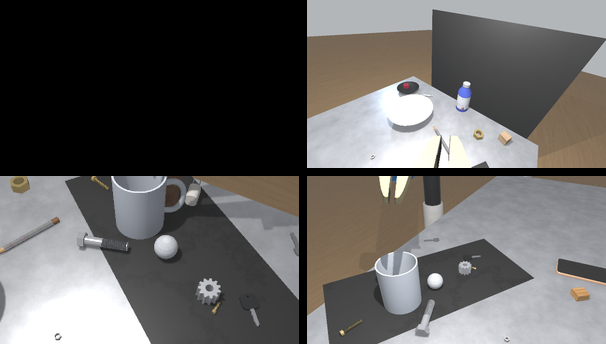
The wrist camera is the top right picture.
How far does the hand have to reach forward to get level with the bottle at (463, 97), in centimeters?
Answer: That'd be 35 centimeters.
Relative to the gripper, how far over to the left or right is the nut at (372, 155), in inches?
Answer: About 9 inches left.
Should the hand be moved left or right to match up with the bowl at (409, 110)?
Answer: Left for the bowl at (409, 110).
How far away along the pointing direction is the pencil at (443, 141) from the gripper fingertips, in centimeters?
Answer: That'd be 23 centimeters.
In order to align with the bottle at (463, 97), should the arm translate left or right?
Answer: Easy: right.
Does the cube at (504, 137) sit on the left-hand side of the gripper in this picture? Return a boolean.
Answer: False
